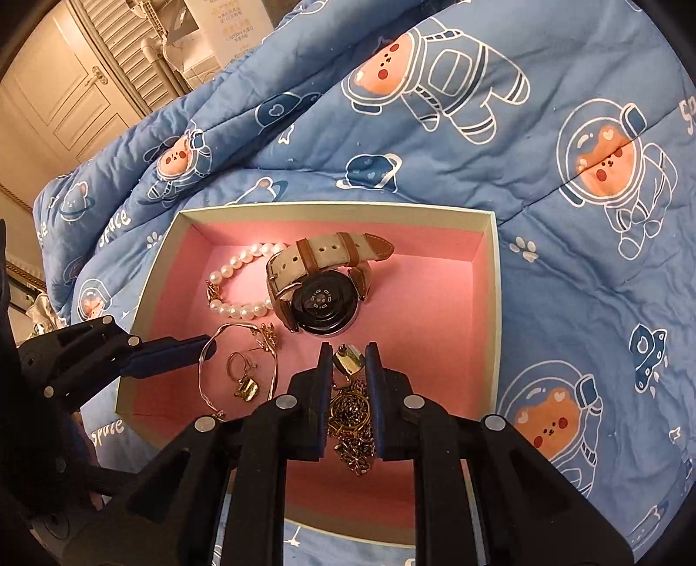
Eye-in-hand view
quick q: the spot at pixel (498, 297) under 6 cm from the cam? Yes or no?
No

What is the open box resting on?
A blue quilt

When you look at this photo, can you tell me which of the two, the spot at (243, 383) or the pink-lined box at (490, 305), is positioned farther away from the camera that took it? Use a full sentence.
As for the spot at (243, 383) and the pink-lined box at (490, 305), the farther away is the spot at (243, 383).

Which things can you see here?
Box, watch, bead bracelet, bangle, chains, quilt, door, black gripper

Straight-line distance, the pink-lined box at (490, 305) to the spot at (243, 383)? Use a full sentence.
The spot at (243, 383) lies at a distance from the pink-lined box at (490, 305) of about 14 cm.

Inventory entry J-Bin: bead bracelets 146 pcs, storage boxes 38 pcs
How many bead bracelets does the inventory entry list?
The entry lists 146 pcs of bead bracelets.

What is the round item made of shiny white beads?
It looks like a pearl bracelet.

